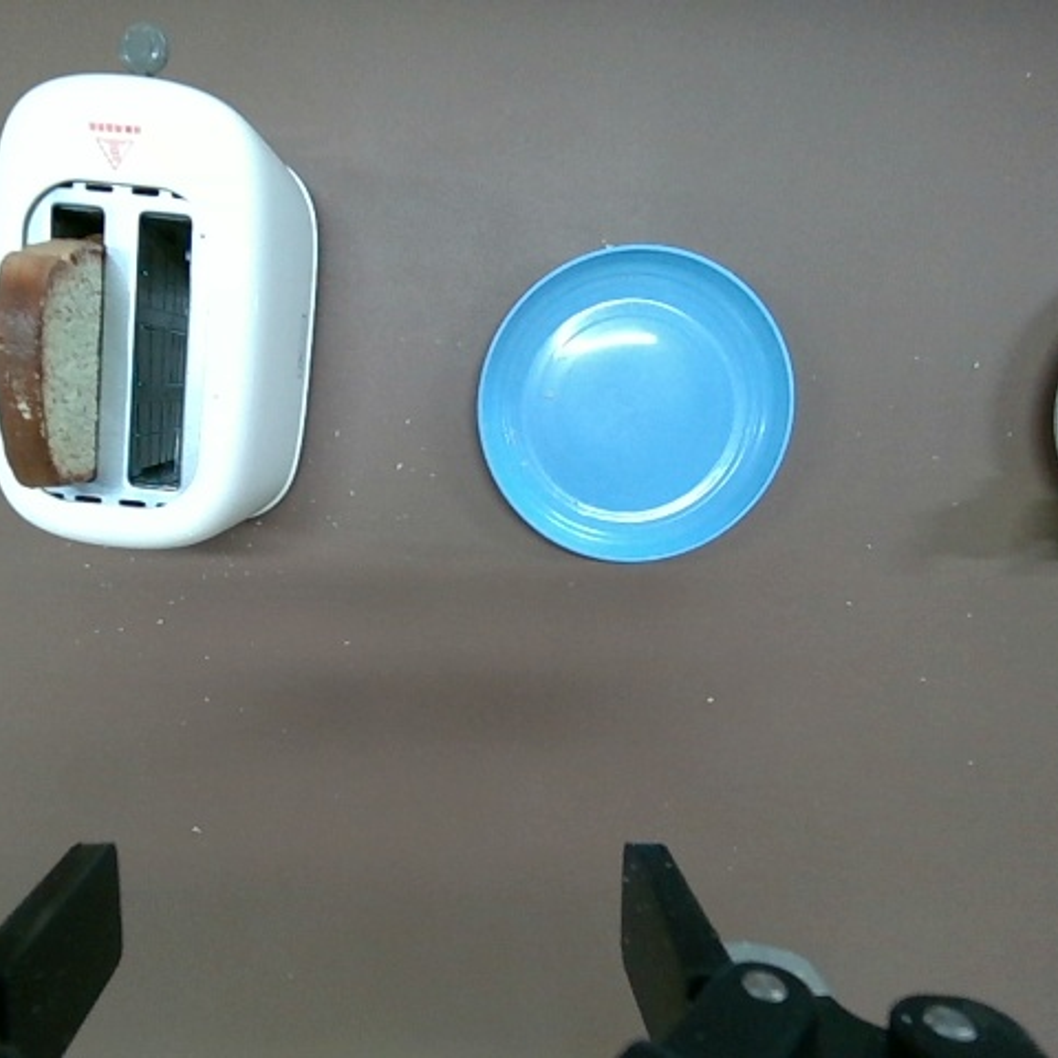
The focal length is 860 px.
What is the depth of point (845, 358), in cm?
55.5
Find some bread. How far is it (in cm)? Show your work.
Location: (47, 325)
Edge pixels: (41, 486), (50, 242)
Size in the image = sqrt((50 - 41)^2 + (486 - 242)^2) = 244 px
Actual size ≈ 10.3 cm
Depth = focal length * actual size / size in the image = 860 * 10.3 / 244 = 36.3 cm
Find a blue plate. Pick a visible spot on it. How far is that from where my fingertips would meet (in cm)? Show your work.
Where the fingertips would meet: at (375, 861), depth ≈ 16.4 cm
Blue plate: at (638, 373), depth ≈ 55.2 cm
Ahead = object depth - fingertip depth = 55.2 - 16.4 = 38.8 cm
Right of the fingertips ≈ 14.6 cm
Down from the fingertips ≈ -16.9 cm
Straight-line distance = sqrt(ahead^2 + right^2 + down^2) = sqrt(38.8^2 + 14.6^2 + (-16.9)^2) = 44.8 cm
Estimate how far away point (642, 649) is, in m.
0.592
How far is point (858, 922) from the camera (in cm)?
62.5
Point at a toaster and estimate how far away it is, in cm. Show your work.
Location: (139, 164)
Edge pixels: (103, 542), (153, 78)
Size in the image = sqrt((153 - 103)^2 + (542 - 78)^2) = 467 px
Actual size ≈ 21.8 cm
Depth = focal length * actual size / size in the image = 860 * 21.8 / 467 = 40.1 cm
